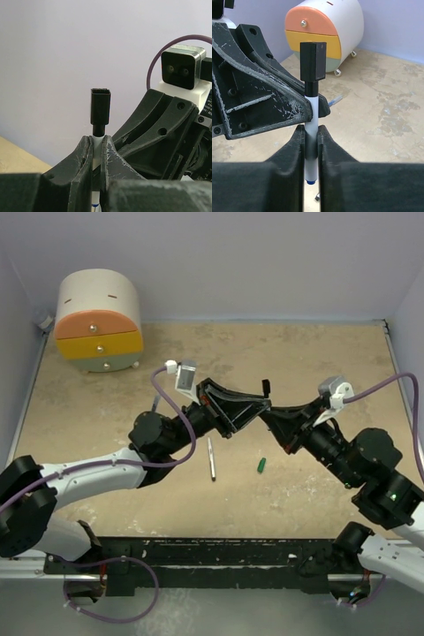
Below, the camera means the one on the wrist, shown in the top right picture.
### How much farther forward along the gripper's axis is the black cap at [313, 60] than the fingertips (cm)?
0.8 centimetres more.

